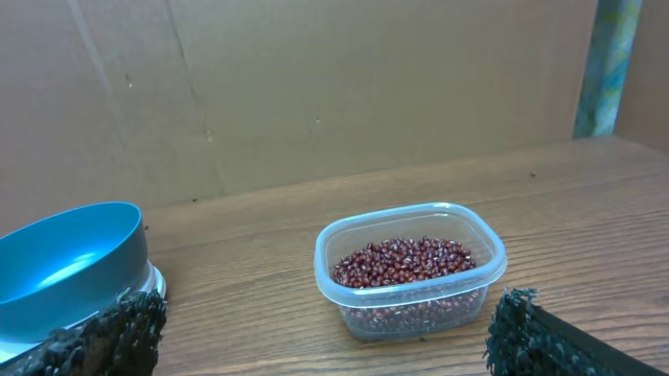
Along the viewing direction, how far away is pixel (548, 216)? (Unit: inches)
16.8 in.

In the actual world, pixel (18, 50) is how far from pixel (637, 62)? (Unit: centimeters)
98.6 cm.

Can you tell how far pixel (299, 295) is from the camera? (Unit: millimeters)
368 mm.

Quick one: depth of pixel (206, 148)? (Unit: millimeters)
598 mm.

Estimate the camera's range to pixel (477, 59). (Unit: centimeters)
56.5 cm.

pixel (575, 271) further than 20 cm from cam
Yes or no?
Yes.

